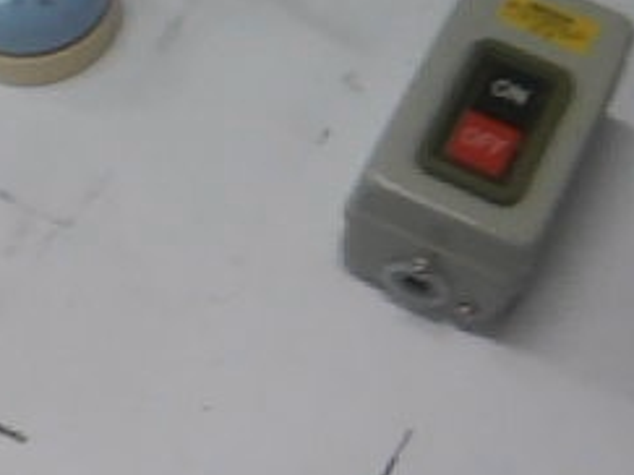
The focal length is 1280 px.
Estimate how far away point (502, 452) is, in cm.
38.5
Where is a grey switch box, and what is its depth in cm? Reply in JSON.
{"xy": [465, 181], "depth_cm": 36.5}
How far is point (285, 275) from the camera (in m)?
0.41
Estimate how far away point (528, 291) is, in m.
0.41
